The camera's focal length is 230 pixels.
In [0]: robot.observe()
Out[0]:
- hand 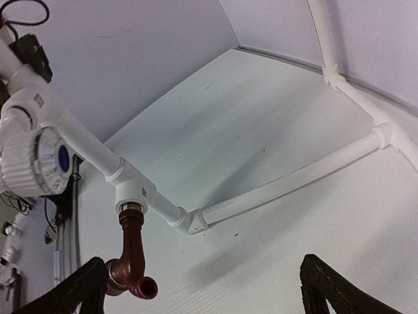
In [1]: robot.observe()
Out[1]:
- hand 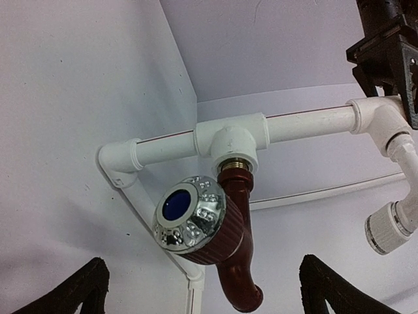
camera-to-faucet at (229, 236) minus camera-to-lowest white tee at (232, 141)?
-81 mm
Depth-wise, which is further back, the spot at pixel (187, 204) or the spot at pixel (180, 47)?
The spot at pixel (180, 47)
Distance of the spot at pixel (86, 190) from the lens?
201 mm
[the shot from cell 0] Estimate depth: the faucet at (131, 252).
194 mm
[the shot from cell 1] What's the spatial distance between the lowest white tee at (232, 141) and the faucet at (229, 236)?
94 mm
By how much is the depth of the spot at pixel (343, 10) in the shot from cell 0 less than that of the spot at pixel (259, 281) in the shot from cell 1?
232 mm
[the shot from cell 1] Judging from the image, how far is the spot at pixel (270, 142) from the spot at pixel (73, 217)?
190 mm
